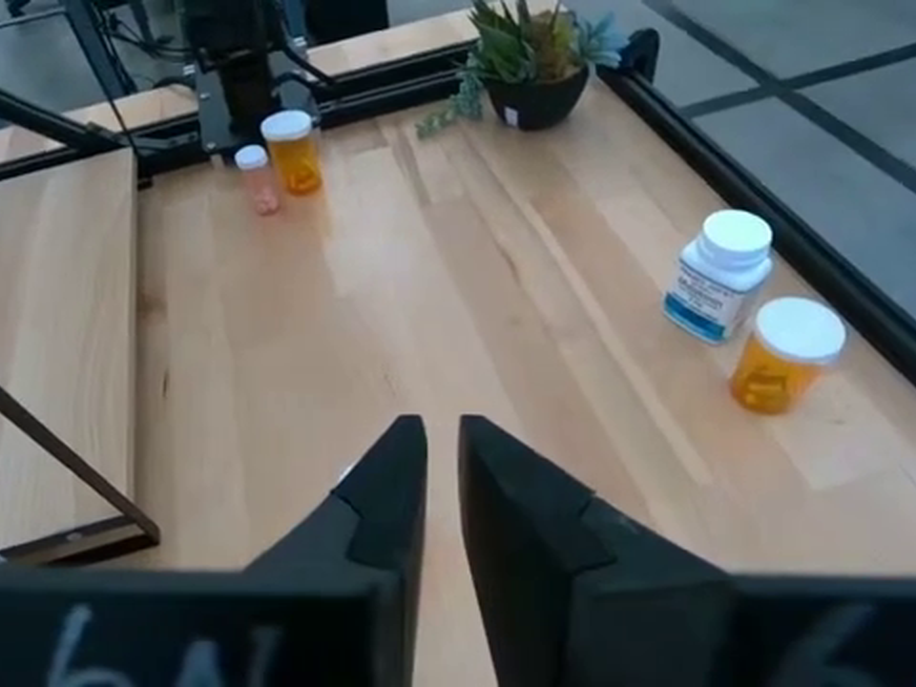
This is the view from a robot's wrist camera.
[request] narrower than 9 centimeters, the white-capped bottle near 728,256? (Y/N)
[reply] Y
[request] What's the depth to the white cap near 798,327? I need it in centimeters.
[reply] 35.5 centimeters or so.
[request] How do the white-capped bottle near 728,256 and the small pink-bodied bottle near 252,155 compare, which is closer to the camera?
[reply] The white-capped bottle, I think.
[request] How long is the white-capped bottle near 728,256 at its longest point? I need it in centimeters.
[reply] It comes to about 8.7 centimeters.
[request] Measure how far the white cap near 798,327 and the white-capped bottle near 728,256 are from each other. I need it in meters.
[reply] It comes to 0.058 meters.
